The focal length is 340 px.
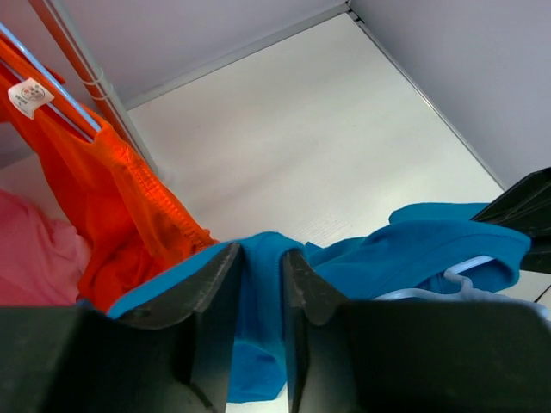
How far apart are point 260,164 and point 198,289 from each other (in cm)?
53.2

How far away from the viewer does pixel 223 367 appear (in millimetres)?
110

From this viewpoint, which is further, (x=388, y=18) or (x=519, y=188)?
(x=388, y=18)

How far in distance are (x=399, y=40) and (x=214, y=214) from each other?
1.851 feet

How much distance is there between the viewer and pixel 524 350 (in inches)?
1.20

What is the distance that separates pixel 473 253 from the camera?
155 mm

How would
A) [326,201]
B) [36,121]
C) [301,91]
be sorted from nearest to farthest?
[36,121] < [326,201] < [301,91]

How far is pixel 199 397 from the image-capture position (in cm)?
7.7

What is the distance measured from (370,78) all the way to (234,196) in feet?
1.299

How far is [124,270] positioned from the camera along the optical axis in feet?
1.495

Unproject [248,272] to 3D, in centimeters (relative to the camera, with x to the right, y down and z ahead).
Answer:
(-1.0, 2.5, 13.9)

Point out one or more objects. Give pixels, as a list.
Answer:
- orange garment (120,189)

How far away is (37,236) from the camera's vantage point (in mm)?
490

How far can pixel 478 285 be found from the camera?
0.519 ft

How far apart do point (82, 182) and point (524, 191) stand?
1.509 ft

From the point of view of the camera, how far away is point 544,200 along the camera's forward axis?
0.160 m

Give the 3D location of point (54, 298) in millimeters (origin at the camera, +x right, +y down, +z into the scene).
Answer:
(-291, 117, 445)

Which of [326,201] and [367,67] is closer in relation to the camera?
[326,201]
